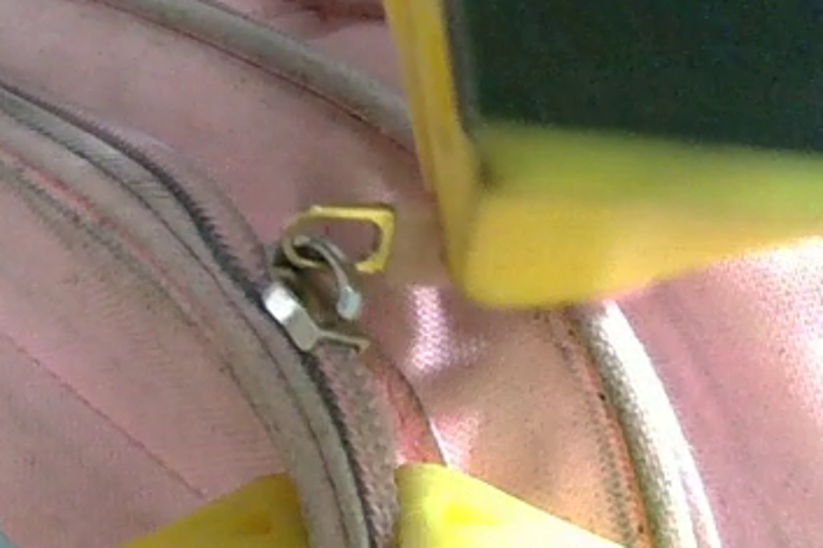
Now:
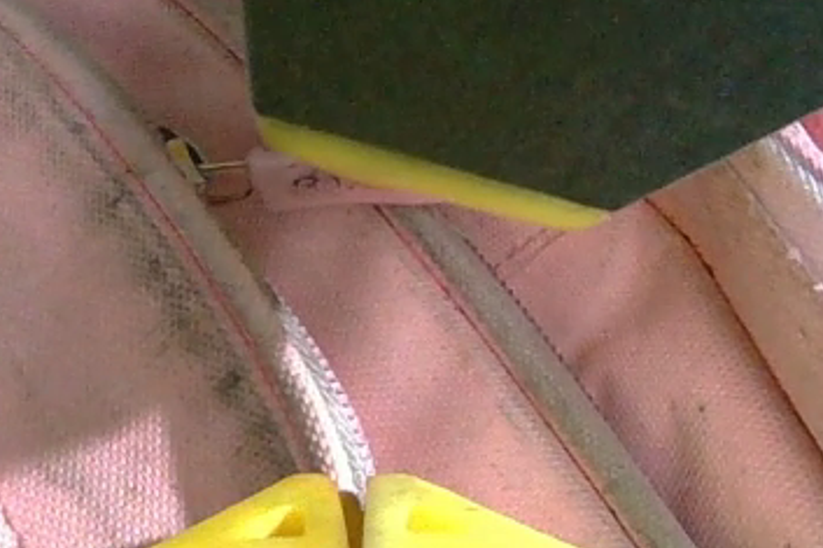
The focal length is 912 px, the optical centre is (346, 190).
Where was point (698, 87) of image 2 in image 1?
moved
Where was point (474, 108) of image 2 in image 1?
moved
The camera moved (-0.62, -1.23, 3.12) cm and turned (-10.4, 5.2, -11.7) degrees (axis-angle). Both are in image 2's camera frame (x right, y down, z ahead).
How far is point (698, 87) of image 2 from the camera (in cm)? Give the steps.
Same point in image 1: it moved, so can't triangulate
Depth by eye ≈ 6.9 cm
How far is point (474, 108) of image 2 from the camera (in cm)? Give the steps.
Same point in image 1: it moved, so can't triangulate
Depth by eye ≈ 7.2 cm
